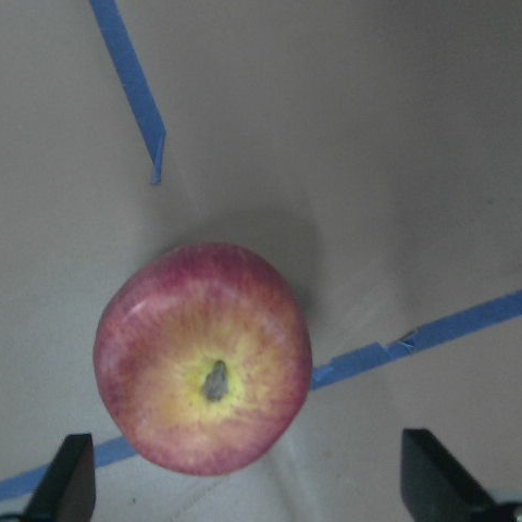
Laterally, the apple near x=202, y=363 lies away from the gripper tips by 1.3 cm left.
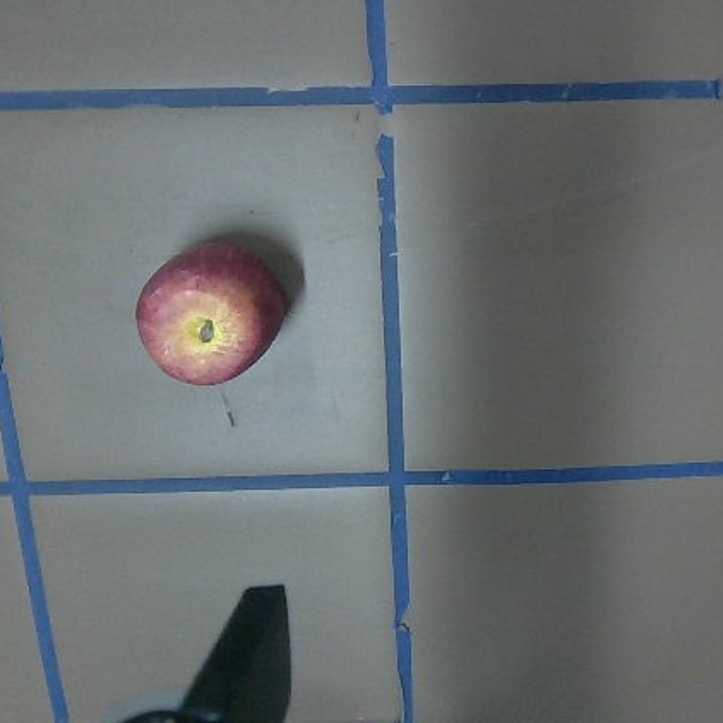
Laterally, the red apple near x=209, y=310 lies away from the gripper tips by 14.6 cm left.
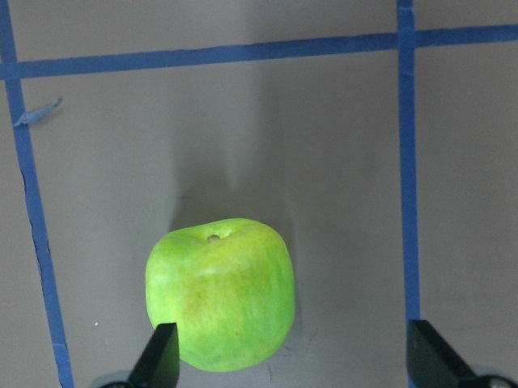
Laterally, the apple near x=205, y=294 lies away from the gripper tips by 4.0 cm left.
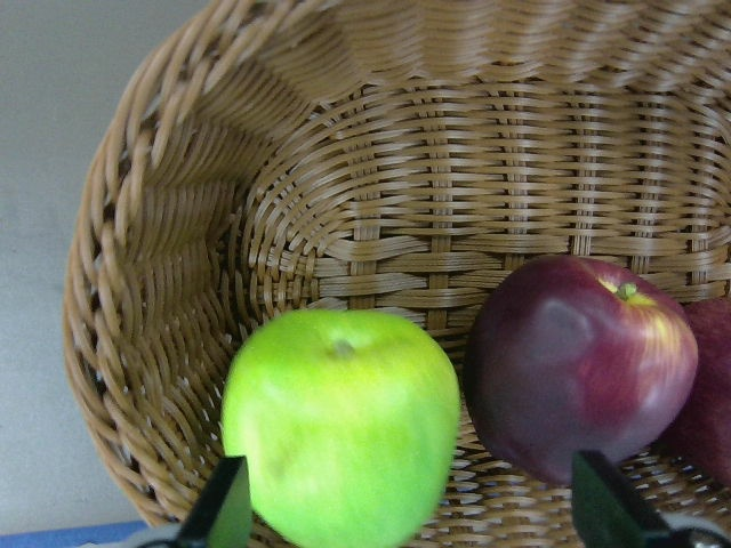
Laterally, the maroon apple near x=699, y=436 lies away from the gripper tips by 12.3 cm right.
